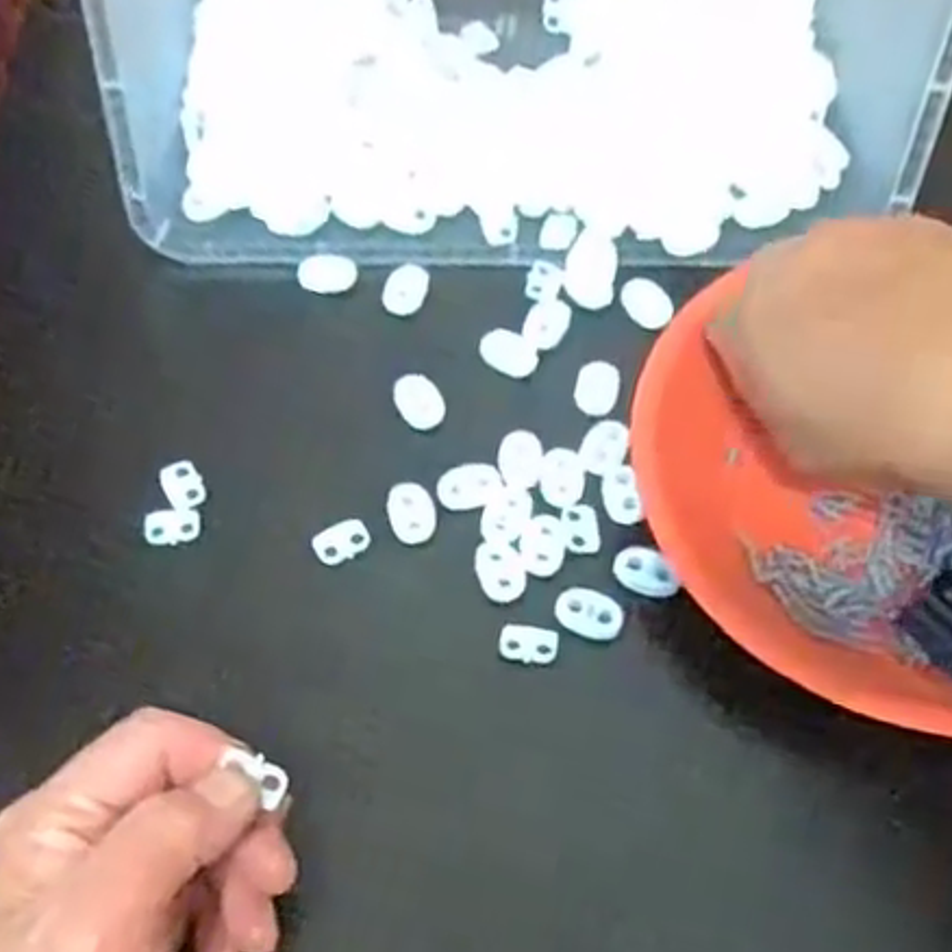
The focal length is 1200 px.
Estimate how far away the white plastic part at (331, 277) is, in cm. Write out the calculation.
Endpoints: (296, 274), (358, 274)
Actual size ≈ 2.4 cm
Apparent size = 358 - 296 = 62 px
Depth = focal length * actual size / apparent size = 1200 * 2.4 / 62 = 46.5 cm
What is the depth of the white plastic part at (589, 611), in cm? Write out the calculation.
Endpoints: (554, 615), (624, 615)
Actual size ≈ 2.3 cm
Apparent size = 624 - 554 = 70 px
Depth = focal length * actual size / apparent size = 1200 * 2.3 / 70 = 39.4 cm
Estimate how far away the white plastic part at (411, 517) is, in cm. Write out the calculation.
Endpoints: (411, 482), (411, 546)
Actual size ≈ 2.2 cm
Apparent size = 546 - 482 = 64 px
Depth = focal length * actual size / apparent size = 1200 * 2.2 / 64 = 41.2 cm
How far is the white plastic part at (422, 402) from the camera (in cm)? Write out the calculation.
Endpoints: (419, 374), (419, 431)
Actual size ≈ 2.1 cm
Apparent size = 431 - 374 = 57 px
Depth = focal length * actual size / apparent size = 1200 * 2.1 / 57 = 44.2 cm
